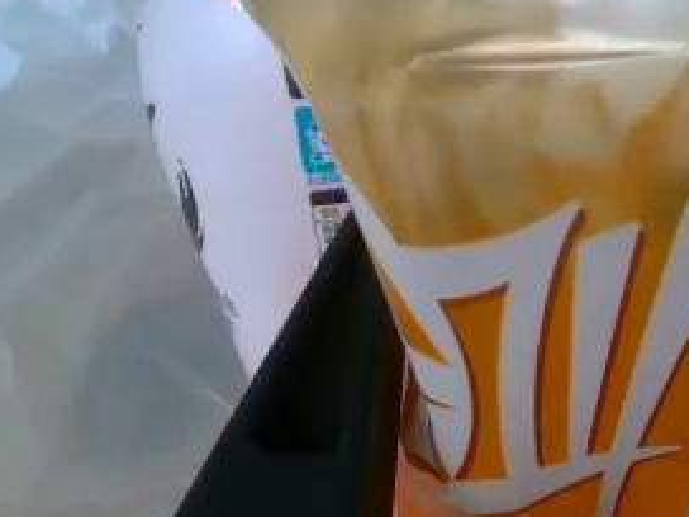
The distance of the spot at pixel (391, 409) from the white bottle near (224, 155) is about 66 mm.
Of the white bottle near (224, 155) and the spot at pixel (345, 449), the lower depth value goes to the spot at pixel (345, 449).
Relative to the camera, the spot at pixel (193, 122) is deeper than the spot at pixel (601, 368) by 62 mm.
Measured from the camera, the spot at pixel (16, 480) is 242 mm away.
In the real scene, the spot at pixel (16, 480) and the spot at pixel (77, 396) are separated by 27 mm, point to point.
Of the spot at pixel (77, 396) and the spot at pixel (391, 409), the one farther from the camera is the spot at pixel (77, 396).
